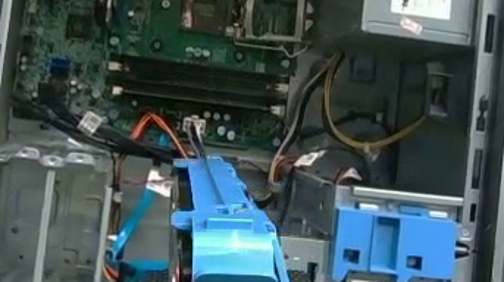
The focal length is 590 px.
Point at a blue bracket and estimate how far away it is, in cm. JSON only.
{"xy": [407, 244], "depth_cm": 37.7}
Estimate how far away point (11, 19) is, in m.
0.452
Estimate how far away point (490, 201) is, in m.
0.384
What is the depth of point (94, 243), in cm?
52.4
